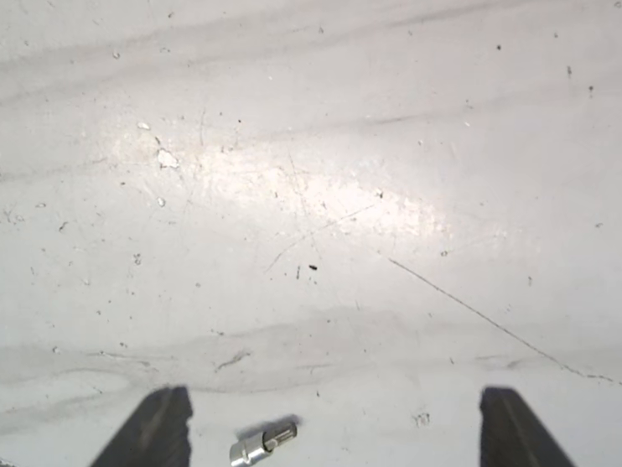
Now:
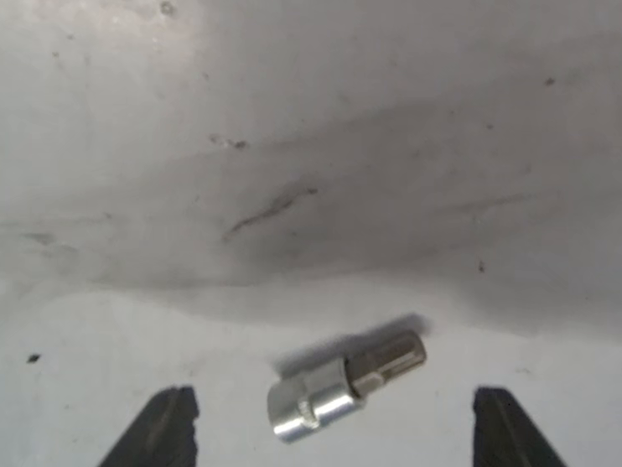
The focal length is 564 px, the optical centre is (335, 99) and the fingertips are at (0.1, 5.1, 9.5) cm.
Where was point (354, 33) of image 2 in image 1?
[259, 298]
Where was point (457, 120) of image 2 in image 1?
[298, 332]
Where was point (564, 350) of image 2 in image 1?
[360, 439]
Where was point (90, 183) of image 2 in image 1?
[166, 343]
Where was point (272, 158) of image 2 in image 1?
[233, 339]
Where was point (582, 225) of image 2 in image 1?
[353, 379]
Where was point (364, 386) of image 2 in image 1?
[270, 445]
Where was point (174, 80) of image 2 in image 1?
[199, 308]
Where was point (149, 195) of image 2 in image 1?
[188, 350]
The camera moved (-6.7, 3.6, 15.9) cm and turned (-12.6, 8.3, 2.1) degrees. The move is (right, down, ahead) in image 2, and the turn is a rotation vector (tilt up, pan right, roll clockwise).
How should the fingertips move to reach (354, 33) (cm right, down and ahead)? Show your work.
Match in image 1: (259, 298)
Lens distortion: small
Without the rotation = (259, 298) rotated by (12.6, -8.3, -2.1) degrees = (185, 174)
Parallax in x = 185 - 354 = -169 px
Pixels from centre = 185 - 335 = -150 px
Depth = (focal length * move right - pixels from centre * move ahead) / parallax = (564 * (-6.7) - (-150) * 15.9) / (-169) = (-3778.8 - (-2385)) / (-169) = -1393.8 / (-169) = 8.2 cm
Right of the camera = (x - centre x) * depth / focal length = (354 - 335) * 8.2 / 564 = 0.3 cm
Down from the camera = (y - centre y) * depth / focal length = (33 - 99) * 8.2 / 564 = -1.0 cm
From the fingertips = (right, down, depth) - fingertips = (0.3, -1.0, 8.2) - (0.1, 5.1, 9.5) = (0.2, -6.1, -1.3) cm
Between the fingers? no
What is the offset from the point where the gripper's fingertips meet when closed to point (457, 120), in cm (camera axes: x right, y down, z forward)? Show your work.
Match in image 1: (298, 332)
Lens distortion: small
Without the rotation = (298, 332) rotated by (12.6, -8.3, -2.1) degrees = (225, 202)
Parallax in x = 225 - 457 = -232 px
Pixels from centre = 225 - 335 = -110 px
Depth = (focal length * move right - pixels from centre * move ahead) / parallax = (564 * (-6.7) - (-110) * 15.9) / (-232) = (-3778.8 - (-1749)) / (-232) = -2029.8 / (-232) = 8.7 cm
Right of the camera = (x - centre x) * depth / focal length = (457 - 335) * 8.7 / 564 = 1.9 cm
Down from the camera = (y - centre y) * depth / focal length = (120 - 99) * 8.7 / 564 = 0.3 cm
From the fingertips = (right, down, depth) - fingertips = (1.9, 0.3, 8.7) - (0.1, 5.1, 9.5) = (1.8, -4.8, -0.8) cm
Between the fingers? no
